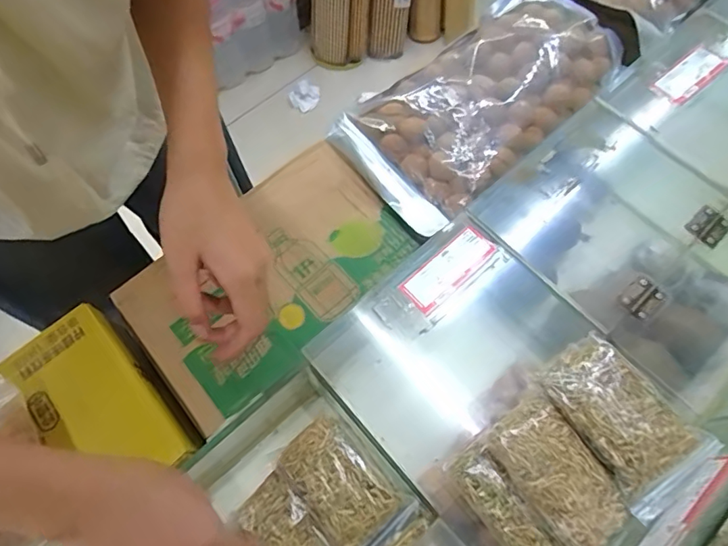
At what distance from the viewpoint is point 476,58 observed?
586 millimetres

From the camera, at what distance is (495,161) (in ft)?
1.784

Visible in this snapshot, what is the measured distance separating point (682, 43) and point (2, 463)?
2.381 feet

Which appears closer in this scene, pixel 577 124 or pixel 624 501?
pixel 624 501

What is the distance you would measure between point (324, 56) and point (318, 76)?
59 millimetres

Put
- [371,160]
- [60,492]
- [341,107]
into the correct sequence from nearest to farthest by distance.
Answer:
[60,492], [371,160], [341,107]

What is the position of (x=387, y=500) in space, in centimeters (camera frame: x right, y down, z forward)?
(1.7, 17.5, 42.3)

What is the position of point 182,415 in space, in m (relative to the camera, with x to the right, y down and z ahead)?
(-0.172, 0.133, 0.493)

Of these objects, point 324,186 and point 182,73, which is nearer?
point 182,73

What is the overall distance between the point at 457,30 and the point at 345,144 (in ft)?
3.655

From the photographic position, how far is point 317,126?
1445 mm

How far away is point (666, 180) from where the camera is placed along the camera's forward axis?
547mm

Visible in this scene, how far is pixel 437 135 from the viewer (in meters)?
0.555

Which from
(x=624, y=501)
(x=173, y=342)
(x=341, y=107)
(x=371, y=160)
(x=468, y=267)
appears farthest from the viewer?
(x=341, y=107)

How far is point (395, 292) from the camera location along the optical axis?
1.523 feet

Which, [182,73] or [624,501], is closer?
[182,73]

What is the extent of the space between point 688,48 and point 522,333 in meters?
0.365

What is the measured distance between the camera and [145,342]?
20.47 inches

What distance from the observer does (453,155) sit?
0.550m

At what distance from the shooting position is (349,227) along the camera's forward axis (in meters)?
0.560

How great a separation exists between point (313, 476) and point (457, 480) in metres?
0.118

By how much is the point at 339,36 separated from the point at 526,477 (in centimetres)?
132.6

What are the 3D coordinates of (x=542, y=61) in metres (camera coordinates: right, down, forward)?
(0.198, -0.237, 0.560)
